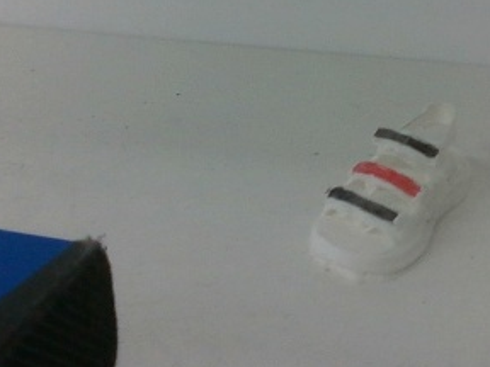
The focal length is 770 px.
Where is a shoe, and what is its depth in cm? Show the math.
Location: (404, 187)
Opposite edges: (357, 163), (434, 225)
Size in pixels = √((434 − 357)² + (225 − 163)²) = 99 px
Real size ≈ 5.5 cm
Distance = focal length × real size / size in pixels = 770 × 5.5 / 99 = 42.8 cm
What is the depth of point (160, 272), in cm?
39.5
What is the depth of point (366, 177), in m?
0.416
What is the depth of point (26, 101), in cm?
54.5
